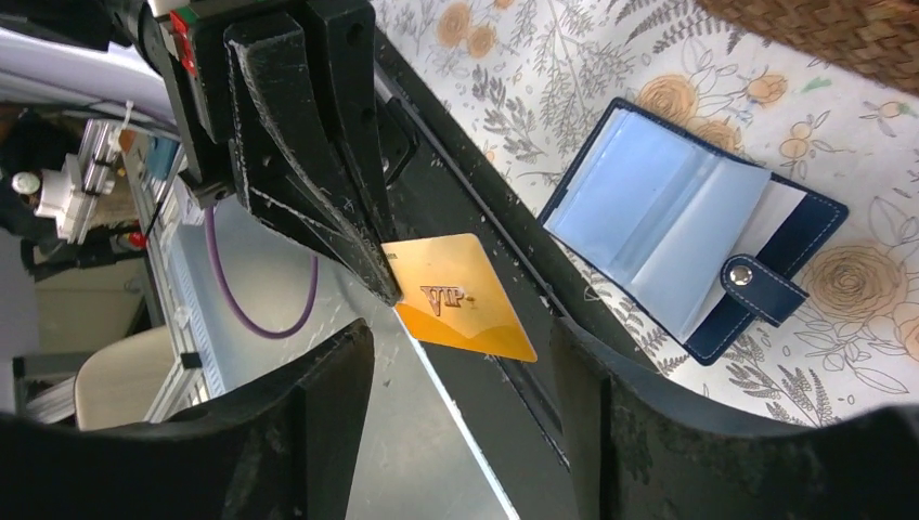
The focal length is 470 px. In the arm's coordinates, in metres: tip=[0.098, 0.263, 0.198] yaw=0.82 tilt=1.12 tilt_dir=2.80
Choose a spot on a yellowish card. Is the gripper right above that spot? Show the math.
Yellowish card: at (454, 309)
Where the gripper would land: (502, 321)
Gap right in the image ≈ -0.026 m
Gap up in the image ≈ 0.004 m
Image right, in the arm's axes = (cos(yaw), sin(yaw)) = (cos(0.82), sin(0.82)) = (0.682, 0.731)
Image up, in the arm's axes = (-sin(yaw), cos(yaw)) = (-0.731, 0.682)
Move = gap right · image right + gap up · image up = -0.026 · (0.682, 0.731) + 0.004 · (-0.731, 0.682) = (-0.021, -0.016) m
Target = tip + move = (0.098, 0.263) + (-0.021, -0.016) = (0.077, 0.247) m
Length of the move = √((-0.021)² + (-0.016)²) = 0.026 m
Lined up (within 0.02 m)? 0.026 ≥ 0.02, so no
